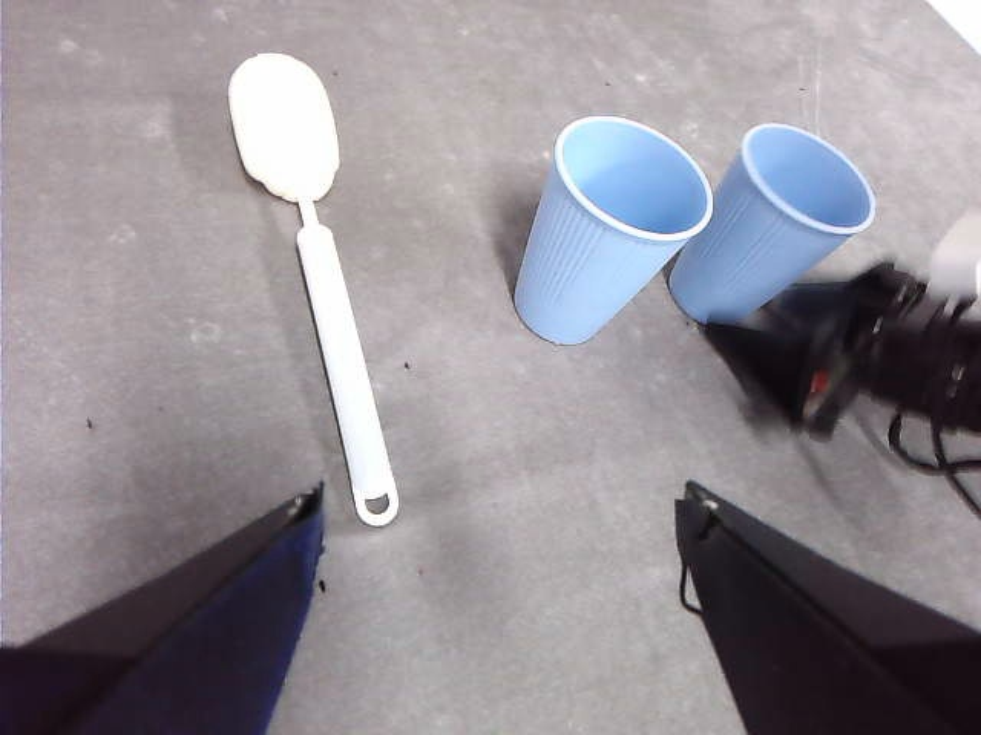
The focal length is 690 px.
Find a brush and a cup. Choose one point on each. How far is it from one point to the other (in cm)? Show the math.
Brush: at (330, 328), depth ≈ 34.6 cm
Cup: at (770, 222), depth ≈ 37.0 cm
Difference across the image ≈ 23.4 cm
Depth difference = 37.0 − 34.6 = 2.4 cm
Distance = √(difference across the image² + depth difference²) = √(23.4² + 2.4²) = 23.5 cm
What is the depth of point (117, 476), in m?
0.295
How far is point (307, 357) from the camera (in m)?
0.354
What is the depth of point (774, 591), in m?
0.096
